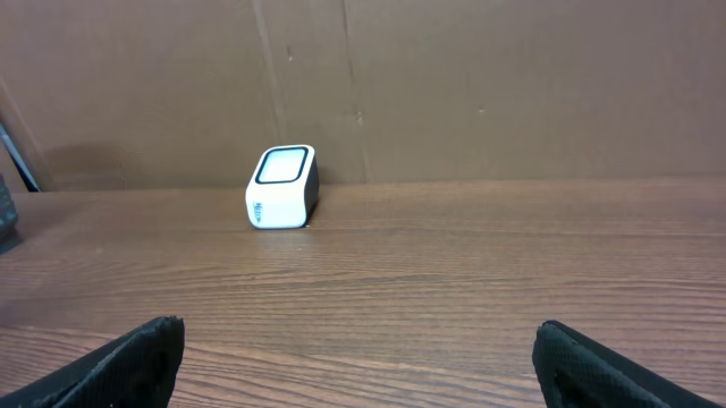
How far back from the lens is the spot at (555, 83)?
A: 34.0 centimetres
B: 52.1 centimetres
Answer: B: 52.1 centimetres
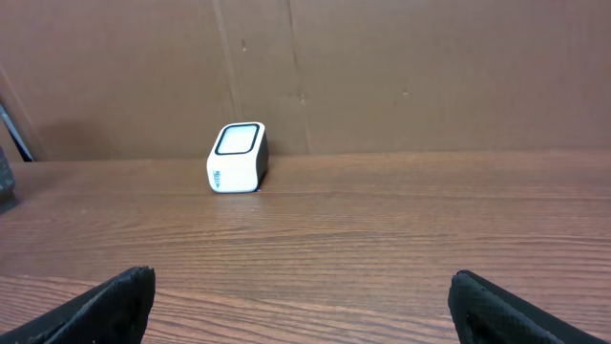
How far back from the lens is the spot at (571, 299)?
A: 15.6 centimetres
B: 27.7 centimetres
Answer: B: 27.7 centimetres
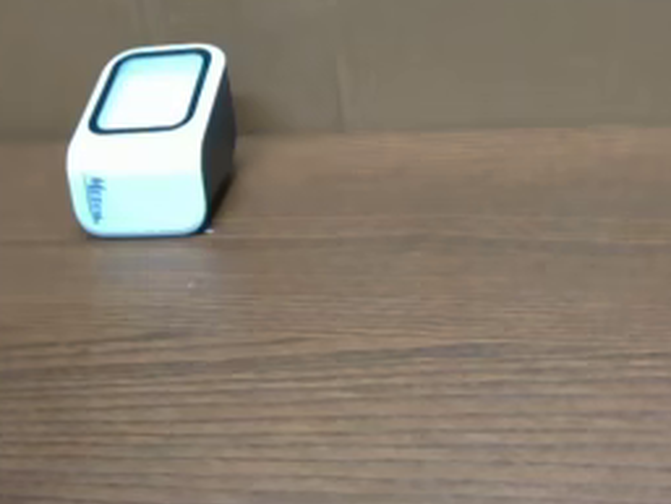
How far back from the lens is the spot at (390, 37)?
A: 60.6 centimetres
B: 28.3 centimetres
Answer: A: 60.6 centimetres
